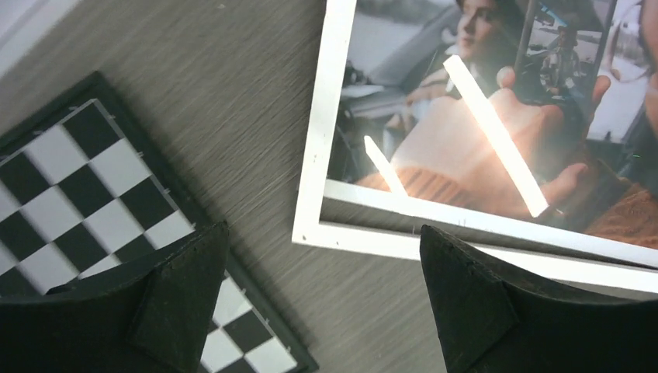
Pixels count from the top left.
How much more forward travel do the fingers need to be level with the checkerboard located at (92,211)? 3.1 in
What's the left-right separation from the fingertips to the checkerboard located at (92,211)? left: 7.6 in
